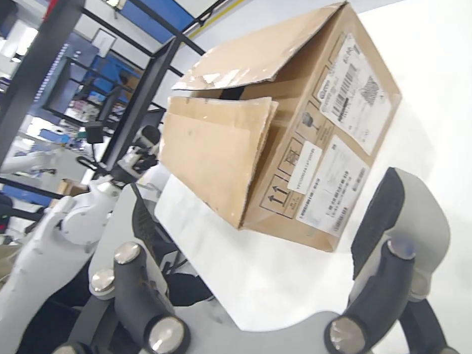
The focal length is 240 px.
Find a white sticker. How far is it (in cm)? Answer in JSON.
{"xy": [330, 199], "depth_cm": 28.5}
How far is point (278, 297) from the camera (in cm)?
34.9
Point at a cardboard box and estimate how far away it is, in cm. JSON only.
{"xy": [281, 159], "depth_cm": 22.5}
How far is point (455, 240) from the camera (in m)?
0.231
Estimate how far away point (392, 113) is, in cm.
32.4
